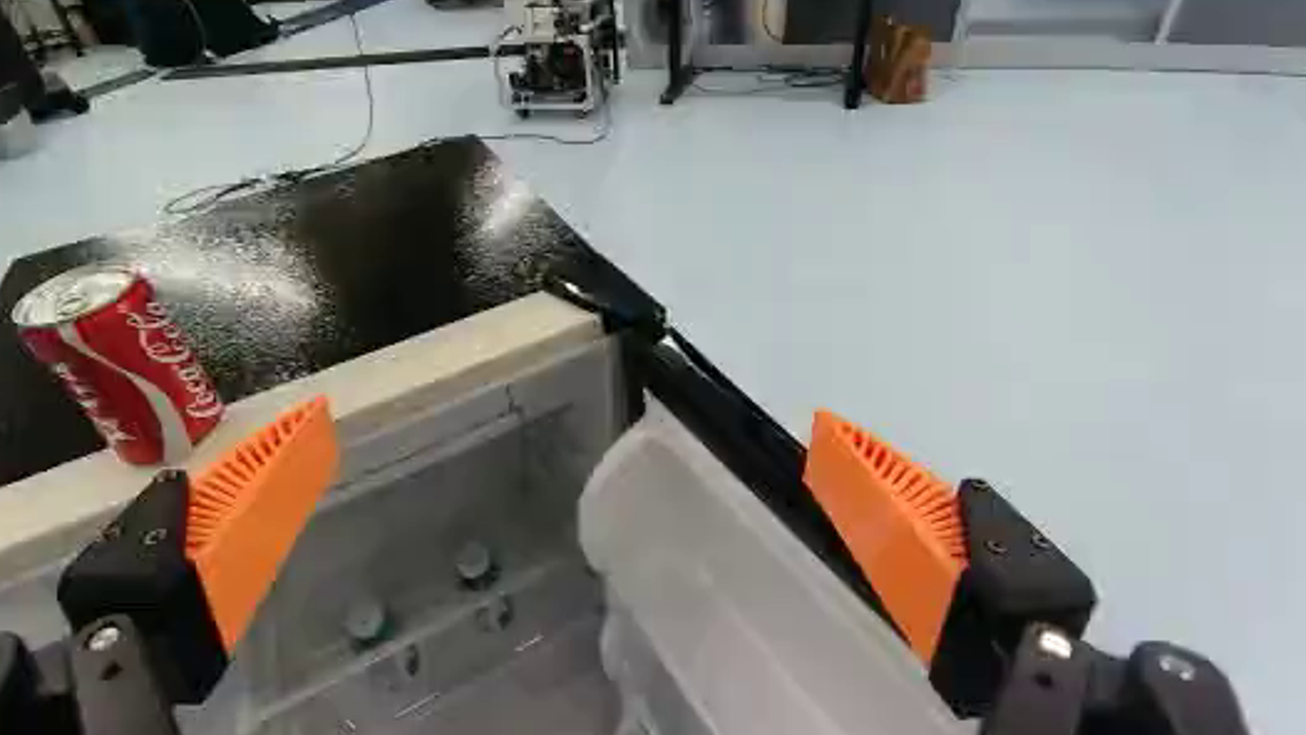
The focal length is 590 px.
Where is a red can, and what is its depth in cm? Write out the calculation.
Location: (93, 324)
Edge pixels: (57, 278), (195, 441)
Apparent span = sqrt((195 - 57)^2 + (441 - 278)^2) = 214 px
Physical span ≈ 10.9 cm
Distance from the camera = focal length * physical span / apparent span = 590 * 10.9 / 214 = 30.1 cm
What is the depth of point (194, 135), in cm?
336.7
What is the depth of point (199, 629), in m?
0.12
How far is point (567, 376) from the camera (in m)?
0.42
